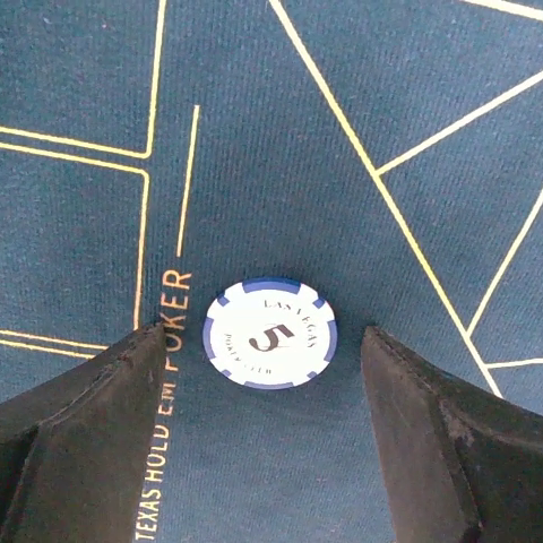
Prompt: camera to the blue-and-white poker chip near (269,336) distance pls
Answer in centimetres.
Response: 14.3 centimetres

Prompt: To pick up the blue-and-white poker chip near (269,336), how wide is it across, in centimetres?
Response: 3.9 centimetres

